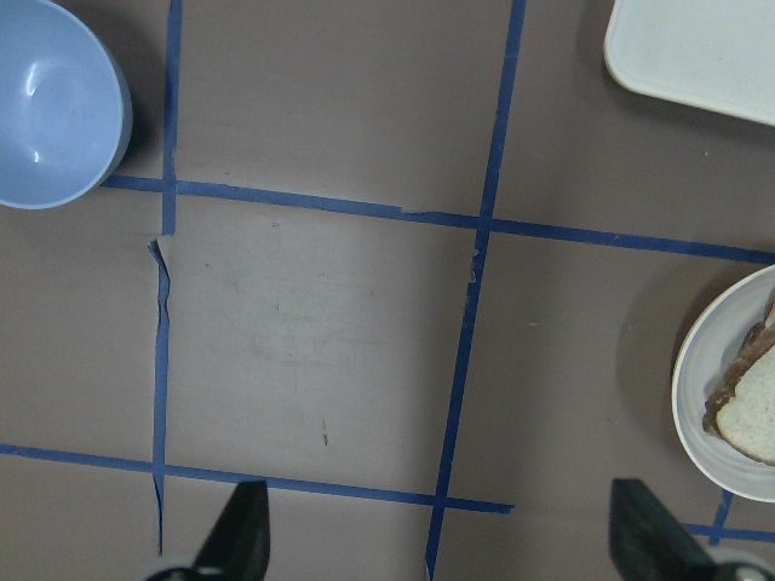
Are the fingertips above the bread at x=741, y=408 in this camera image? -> No.
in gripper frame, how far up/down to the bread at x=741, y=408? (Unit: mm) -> 61 mm down.
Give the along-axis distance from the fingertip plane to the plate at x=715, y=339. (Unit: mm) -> 281 mm.
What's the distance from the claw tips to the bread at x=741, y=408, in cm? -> 37.1 cm.
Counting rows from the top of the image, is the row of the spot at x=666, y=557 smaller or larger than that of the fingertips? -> Larger.
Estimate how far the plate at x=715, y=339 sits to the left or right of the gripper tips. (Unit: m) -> 0.239 m right.
